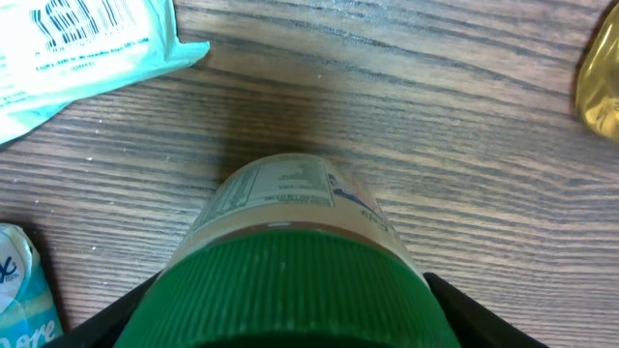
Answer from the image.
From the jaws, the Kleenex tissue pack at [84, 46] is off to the left as seen in the photo.
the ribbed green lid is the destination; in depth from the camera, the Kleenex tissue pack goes closer
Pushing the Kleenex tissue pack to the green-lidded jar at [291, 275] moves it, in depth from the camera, closer
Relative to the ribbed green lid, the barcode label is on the left in the image.
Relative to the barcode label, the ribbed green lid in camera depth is closer.
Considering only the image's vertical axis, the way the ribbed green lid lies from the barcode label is down.
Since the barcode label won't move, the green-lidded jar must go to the left in the image to meet it.
